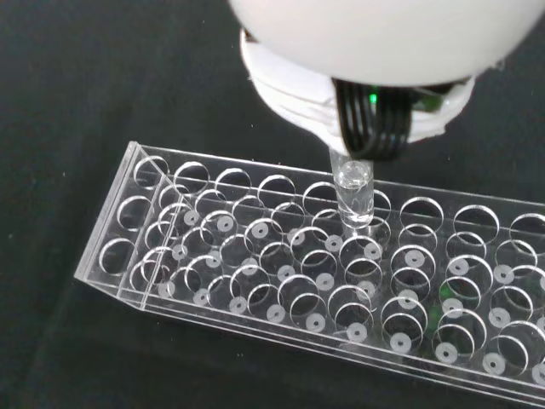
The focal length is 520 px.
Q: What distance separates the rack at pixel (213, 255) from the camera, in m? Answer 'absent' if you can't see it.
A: The camera is 0.324 metres from the rack at pixel (213, 255).
